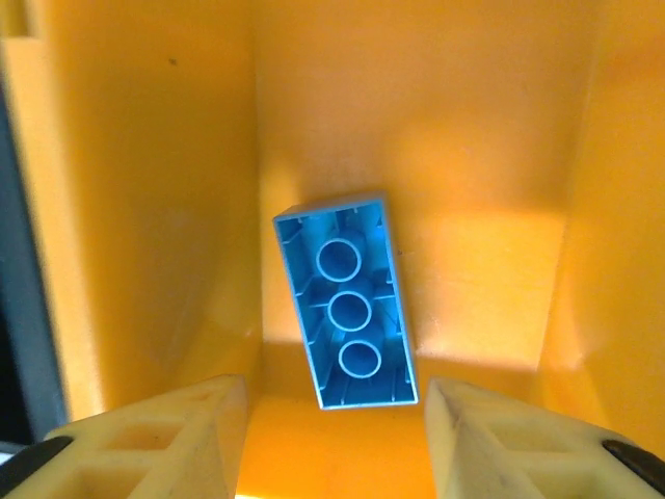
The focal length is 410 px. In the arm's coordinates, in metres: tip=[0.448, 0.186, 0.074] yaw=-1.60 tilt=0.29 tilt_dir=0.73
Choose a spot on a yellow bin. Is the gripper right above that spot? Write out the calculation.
Yellow bin: at (499, 125)
Going straight down, the gripper lands at: (354, 341)
Error right in the picture ≈ 0.037 m
Error up in the picture ≈ 0.061 m
Picture right, in the arm's axes = (cos(yaw), sin(yaw)) = (cos(-1.60), sin(-1.60)) = (-0.029, -1.000)
Picture up, in the arm's axes = (-sin(yaw), cos(yaw)) = (1.000, -0.029)
Move = error right × picture right + error up × picture up = 0.037 × (-0.029, -1.000) + 0.061 × (1.000, -0.029) = (0.060, -0.039) m
New position = tip + move = (0.448, 0.186) + (0.060, -0.039) = (0.508, 0.147) m
Length of the move = √(0.060² + (-0.039)²) = 0.072 m
Lined up (within 0.02 m)? 0.072 ≥ 0.02, so no
